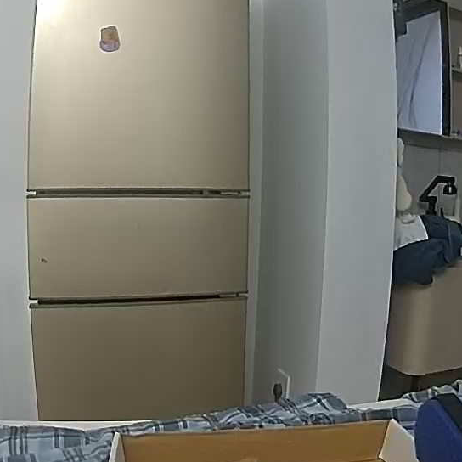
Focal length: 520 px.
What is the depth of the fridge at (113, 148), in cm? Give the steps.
Real span ≈ 51.6 cm
Endpoints: (29, 148), (249, 148)
Span in pixels = 249 - 29 = 220 px
Distance = focal length * real span / span in pixels = 520 * 51.6 / 220 = 122.0 cm
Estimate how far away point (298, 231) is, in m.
1.577
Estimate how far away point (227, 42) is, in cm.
119.9
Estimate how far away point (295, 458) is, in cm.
41.5
